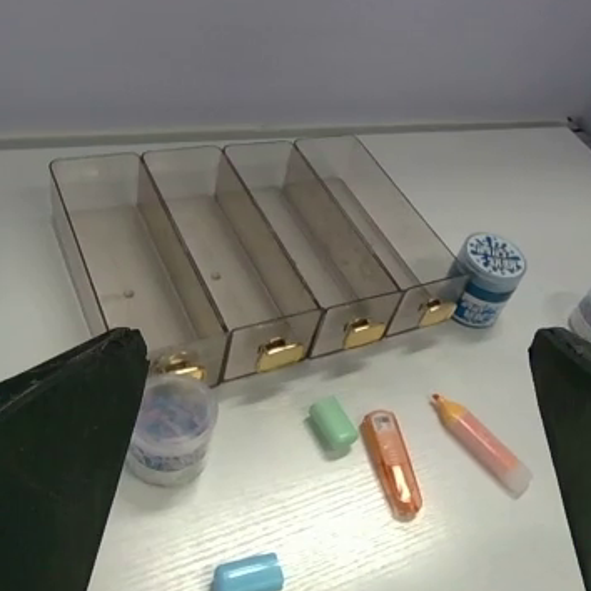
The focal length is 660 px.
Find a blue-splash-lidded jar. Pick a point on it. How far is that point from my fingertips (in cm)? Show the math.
Where the fingertips would meet: pixel (335, 339), depth: about 14.9 cm
Blue-splash-lidded jar: pixel (493, 262), depth: about 60.2 cm
Ahead = object depth - fingertip depth = 60.2 - 14.9 = 45.3 cm
Right of the fingertips: about 12.7 cm
Down from the fingertips: about -2.1 cm
Total distance = sqrt(ahead^2 + right^2 + down^2) = sqrt(45.3^2 + 12.7^2 + (-2.1)^2) = 47.1 cm
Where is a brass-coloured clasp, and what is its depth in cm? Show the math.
Pixel: (277, 351)
Opposite edges: (258, 359), (299, 345)
Size in the image = sqrt((299 - 258)^2 + (359 - 345)^2) = 43 px
Real size: about 3.4 cm
Distance from the camera = focal length * real size / size in the image = 660 * 3.4 / 43 = 52.2 cm
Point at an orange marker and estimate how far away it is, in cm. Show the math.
Pixel: (381, 433)
Opposite edges: (374, 411), (412, 516)
Size in the image = sqrt((412 - 374)^2 + (516 - 411)^2) = 112 px
Real size: about 8.4 cm
Distance from the camera = focal length * real size / size in the image = 660 * 8.4 / 112 = 49.5 cm
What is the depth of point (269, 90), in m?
0.77
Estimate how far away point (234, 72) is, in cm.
73.5
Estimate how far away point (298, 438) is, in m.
0.50
